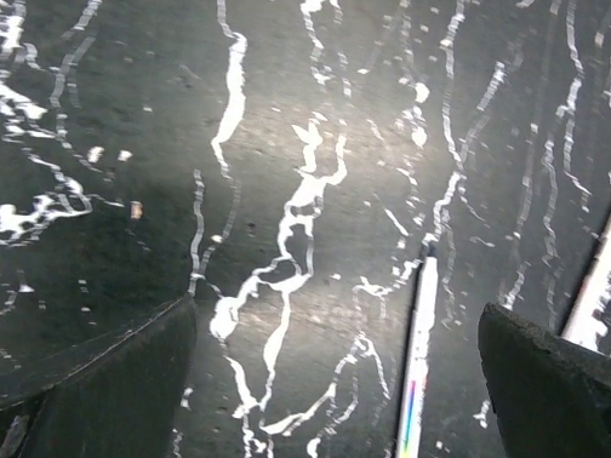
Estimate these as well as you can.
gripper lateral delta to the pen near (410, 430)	right by 1.5 inches
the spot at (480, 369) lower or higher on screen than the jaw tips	lower
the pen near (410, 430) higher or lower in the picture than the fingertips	lower
